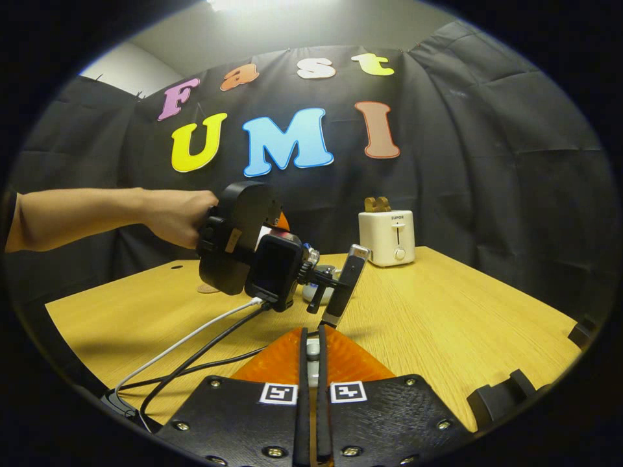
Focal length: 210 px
Input: Find out if point x=315, y=196 is farther than 100 cm from the camera
Return a boolean.
Output: False
Input: From the camera, how far is point x=405, y=366 in cm?
Output: 16.0 cm
Input: Checking: how far is point x=380, y=270 from my camera right now in cm?
Output: 50.6 cm
Input: Distance, point x=431, y=272 to point x=190, y=224 in cm?
Output: 49.6 cm
Input: I'd like the distance from the camera to point x=173, y=164. Answer in cm.
Output: 74.1 cm
Input: How far does point x=366, y=204 lie from the point of view of this shot in cm?
Output: 63.3 cm
